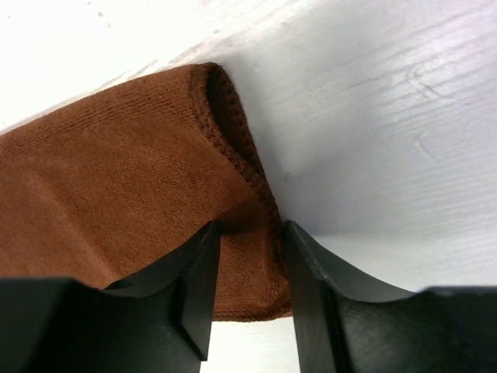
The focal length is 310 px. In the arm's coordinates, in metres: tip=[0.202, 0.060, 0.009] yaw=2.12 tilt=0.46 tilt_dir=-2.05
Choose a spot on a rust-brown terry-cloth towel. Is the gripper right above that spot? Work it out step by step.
Rust-brown terry-cloth towel: at (112, 178)
Going straight down, the gripper lands at: (251, 228)
Error right in the picture ≈ -0.070 m
Error up in the picture ≈ 0.021 m
Picture right, in the arm's axes = (cos(yaw), sin(yaw)) = (cos(2.12), sin(2.12)) = (-0.522, 0.853)
Picture up, in the arm's axes = (-sin(yaw), cos(yaw)) = (-0.853, -0.522)
Move = error right * picture right + error up * picture up = -0.070 * (-0.522, 0.853) + 0.021 * (-0.853, -0.522) = (0.019, -0.071) m
Target = tip + move = (0.202, 0.060) + (0.019, -0.071) = (0.221, -0.011) m
Distance to move = sqrt(0.019^2 + (-0.071)^2) = 0.073 m
Lined up (within 0.02 m)? 0.073 >= 0.02, so no
